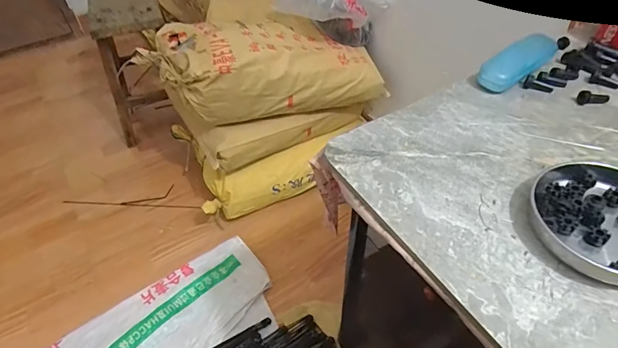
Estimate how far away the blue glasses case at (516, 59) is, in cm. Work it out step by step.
Edge pixels: (480, 86), (552, 38)
Real span ≈ 12.6 cm
Apparent span = √((552 − 480)² + (86 − 38)²) = 87 px
Focal length ≈ 400 px
Depth = focal length × real span / apparent span = 400 × 12.6 / 87 = 57.9 cm
